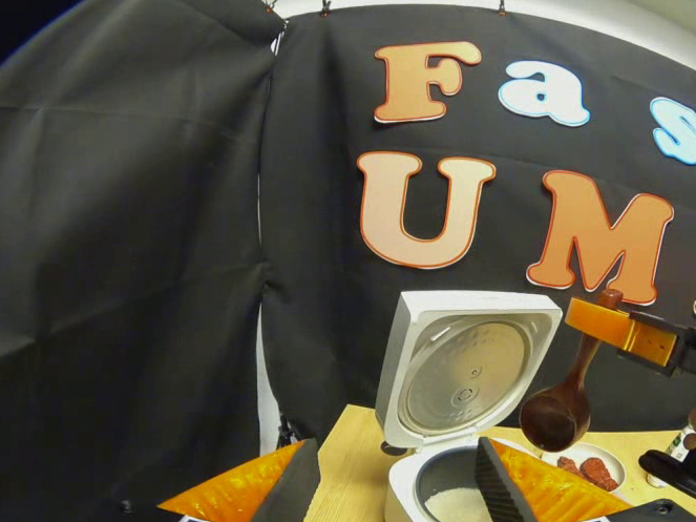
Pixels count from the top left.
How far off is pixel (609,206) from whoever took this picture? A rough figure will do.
It's about 600 mm away.
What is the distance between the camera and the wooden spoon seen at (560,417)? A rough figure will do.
Roughly 244 mm.
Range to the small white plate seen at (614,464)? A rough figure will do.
It's roughly 397 mm from the lens.
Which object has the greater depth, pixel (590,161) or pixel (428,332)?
Farther: pixel (590,161)
